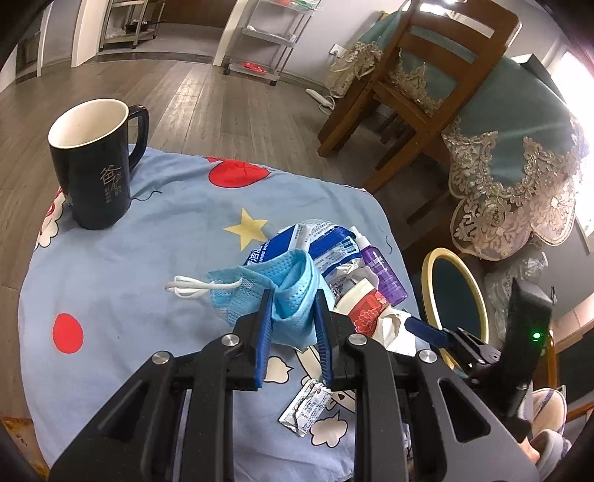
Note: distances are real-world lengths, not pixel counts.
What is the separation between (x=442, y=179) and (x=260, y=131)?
1491 mm

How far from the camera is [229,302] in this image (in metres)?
0.128

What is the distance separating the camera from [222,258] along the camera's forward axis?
0.755 feet

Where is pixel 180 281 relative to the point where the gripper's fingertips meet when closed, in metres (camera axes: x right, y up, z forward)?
(-0.085, 0.006, 0.024)

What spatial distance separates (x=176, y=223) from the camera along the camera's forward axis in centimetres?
22.2

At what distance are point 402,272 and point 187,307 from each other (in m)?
0.314

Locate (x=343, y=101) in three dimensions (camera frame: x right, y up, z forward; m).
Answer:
(0.206, 0.589, 0.805)

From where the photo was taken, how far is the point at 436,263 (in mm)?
402

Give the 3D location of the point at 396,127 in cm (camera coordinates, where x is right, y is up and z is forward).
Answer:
(73.2, 82.5, 136.4)

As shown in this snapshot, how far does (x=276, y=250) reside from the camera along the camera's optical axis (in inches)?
8.97

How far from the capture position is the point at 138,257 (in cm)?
18.5

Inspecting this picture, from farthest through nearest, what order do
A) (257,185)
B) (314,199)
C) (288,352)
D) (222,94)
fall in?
(222,94) → (314,199) → (257,185) → (288,352)

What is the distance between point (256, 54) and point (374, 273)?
4.989 ft

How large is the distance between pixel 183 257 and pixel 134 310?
2.90 inches

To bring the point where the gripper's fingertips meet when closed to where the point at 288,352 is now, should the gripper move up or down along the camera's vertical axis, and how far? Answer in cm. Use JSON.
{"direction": "down", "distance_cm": 7.3}

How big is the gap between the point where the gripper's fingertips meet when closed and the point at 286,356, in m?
0.107

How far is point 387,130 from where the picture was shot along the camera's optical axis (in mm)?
1434

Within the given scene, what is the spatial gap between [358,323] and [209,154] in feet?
2.102

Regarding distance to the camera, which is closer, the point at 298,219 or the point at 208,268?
the point at 208,268

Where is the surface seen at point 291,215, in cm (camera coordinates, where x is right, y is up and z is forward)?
(-0.4, 3.6, 30.1)

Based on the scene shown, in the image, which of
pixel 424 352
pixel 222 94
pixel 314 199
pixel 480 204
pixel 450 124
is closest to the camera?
pixel 424 352

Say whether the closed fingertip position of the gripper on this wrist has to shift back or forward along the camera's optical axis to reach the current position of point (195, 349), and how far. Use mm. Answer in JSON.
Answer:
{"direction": "forward", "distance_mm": 40}

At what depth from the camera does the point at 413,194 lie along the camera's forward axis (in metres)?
1.123

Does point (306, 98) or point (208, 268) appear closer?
point (208, 268)

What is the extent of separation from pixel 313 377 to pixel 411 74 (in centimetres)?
80.6

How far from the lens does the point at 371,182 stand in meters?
0.666

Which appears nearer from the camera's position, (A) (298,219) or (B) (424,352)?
(B) (424,352)
